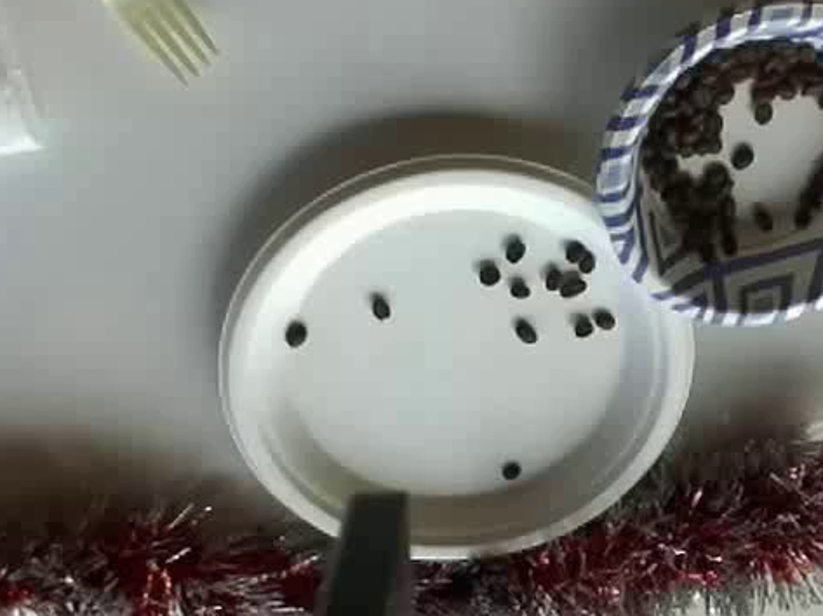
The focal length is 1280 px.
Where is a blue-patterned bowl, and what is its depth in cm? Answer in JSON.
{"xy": [797, 267], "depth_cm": 58.6}
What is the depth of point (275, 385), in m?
0.609
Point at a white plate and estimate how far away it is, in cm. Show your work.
Location: (418, 406)
Opposite edges: (272, 492), (608, 247)
Apparent size = sqrt((608 - 272)**2 + (492 - 247)**2) = 416 px
Physical size ~ 20.2 cm
Depth = focal length * physical size / apparent size = 1280 * 20.2 / 416 = 62.2 cm
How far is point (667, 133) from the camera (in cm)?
56.2
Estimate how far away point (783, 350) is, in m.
0.644
